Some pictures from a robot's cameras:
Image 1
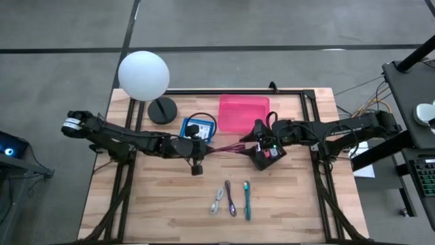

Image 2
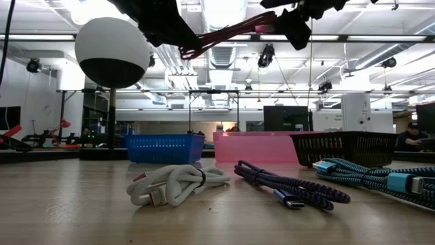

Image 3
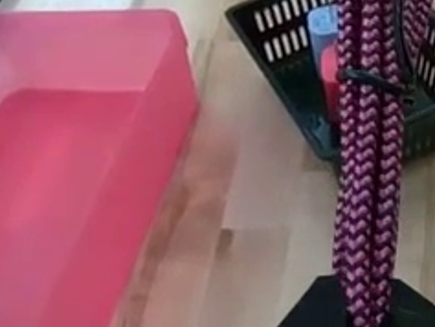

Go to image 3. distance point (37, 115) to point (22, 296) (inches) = 6.3
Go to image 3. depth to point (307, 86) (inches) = 16.5
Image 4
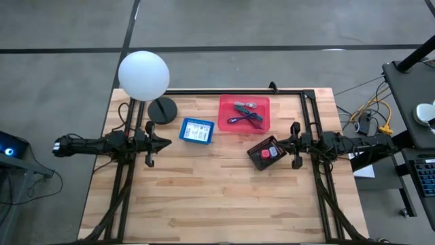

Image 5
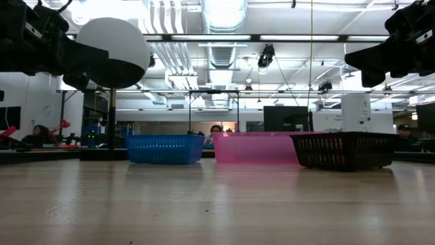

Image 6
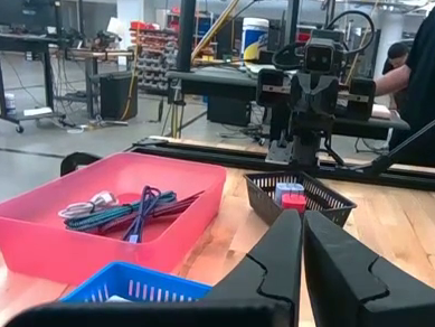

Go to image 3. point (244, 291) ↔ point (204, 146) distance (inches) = 4.6
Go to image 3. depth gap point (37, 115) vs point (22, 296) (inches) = 4.3
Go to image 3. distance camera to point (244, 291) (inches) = 13.0
